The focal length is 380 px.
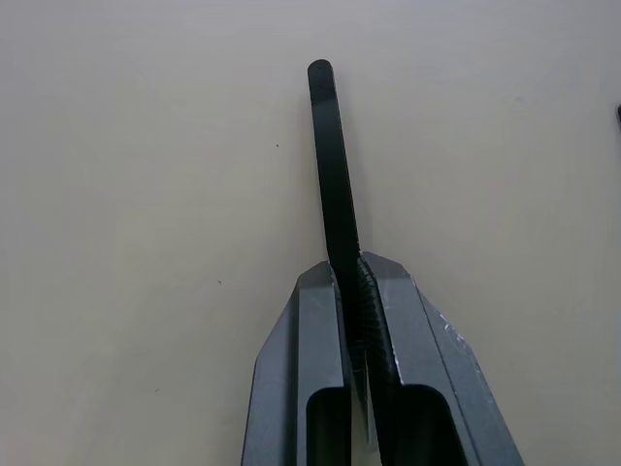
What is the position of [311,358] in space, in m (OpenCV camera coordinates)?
(0.000, 0.021, 0.063)

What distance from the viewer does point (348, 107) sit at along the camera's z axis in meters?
0.131

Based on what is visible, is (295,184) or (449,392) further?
(295,184)

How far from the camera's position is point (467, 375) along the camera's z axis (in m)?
0.061

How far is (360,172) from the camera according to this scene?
0.124 metres

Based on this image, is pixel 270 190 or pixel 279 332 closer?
pixel 279 332

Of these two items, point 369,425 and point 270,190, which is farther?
point 270,190

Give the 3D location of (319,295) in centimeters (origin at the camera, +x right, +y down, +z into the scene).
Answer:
(0.2, 1.3, 7.6)

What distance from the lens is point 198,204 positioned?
0.124 meters

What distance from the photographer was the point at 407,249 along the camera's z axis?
0.115 m

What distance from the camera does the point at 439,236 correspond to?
11.6 cm

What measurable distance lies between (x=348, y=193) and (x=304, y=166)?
29mm

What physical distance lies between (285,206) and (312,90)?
0.120ft

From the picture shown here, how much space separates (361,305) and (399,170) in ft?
0.177

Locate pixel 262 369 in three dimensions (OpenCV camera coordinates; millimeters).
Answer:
(-8, 23, 65)

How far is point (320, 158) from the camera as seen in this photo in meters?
0.106

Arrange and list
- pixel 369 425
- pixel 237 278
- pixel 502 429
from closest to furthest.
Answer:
1. pixel 502 429
2. pixel 369 425
3. pixel 237 278

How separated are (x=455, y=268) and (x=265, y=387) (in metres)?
0.072

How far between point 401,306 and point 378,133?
0.242ft

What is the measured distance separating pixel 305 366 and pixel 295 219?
0.207ft

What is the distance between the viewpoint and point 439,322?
0.225 ft

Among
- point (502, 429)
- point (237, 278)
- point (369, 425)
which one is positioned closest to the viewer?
point (502, 429)

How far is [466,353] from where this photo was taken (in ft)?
0.210
